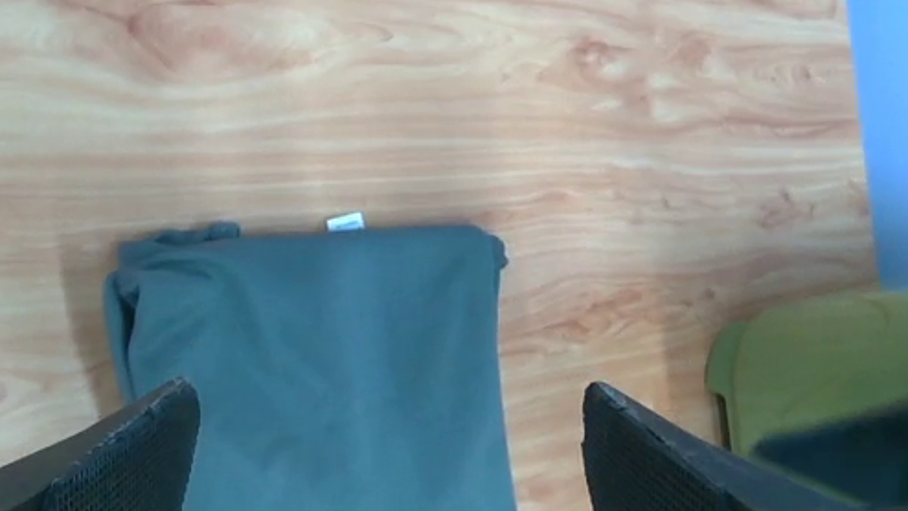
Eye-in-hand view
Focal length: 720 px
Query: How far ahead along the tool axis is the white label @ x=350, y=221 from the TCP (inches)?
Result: approximately 8.5 in
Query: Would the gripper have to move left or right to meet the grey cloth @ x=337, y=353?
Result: left
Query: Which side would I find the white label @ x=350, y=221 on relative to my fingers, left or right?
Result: left
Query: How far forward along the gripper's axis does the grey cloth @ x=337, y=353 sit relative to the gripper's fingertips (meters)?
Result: approximately 0.135 m
